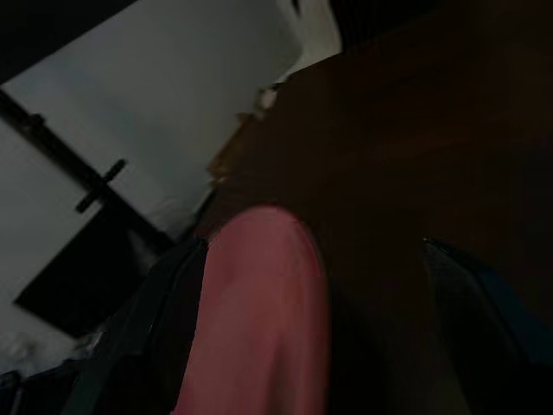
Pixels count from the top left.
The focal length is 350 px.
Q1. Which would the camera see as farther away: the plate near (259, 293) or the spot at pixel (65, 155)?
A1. the spot at pixel (65, 155)

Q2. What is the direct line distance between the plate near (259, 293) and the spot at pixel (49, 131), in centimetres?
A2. roughly 123.3 centimetres

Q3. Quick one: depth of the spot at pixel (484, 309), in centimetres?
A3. roughly 7.7 centimetres

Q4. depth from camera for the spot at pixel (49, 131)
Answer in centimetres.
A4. roughly 114.9 centimetres

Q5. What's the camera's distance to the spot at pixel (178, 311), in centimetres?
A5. roughly 8.1 centimetres

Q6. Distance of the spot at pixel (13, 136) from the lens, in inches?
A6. roughly 49.4 inches

